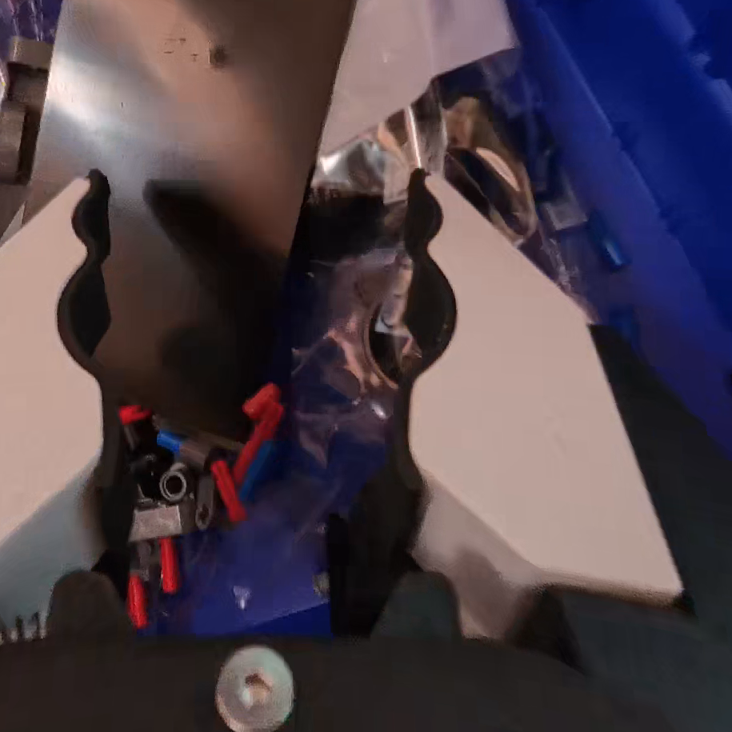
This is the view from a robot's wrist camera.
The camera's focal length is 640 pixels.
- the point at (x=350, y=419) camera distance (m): 0.17
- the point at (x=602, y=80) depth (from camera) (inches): 6
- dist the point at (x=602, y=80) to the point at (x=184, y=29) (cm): 11
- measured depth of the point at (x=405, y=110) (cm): 15
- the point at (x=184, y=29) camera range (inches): 6
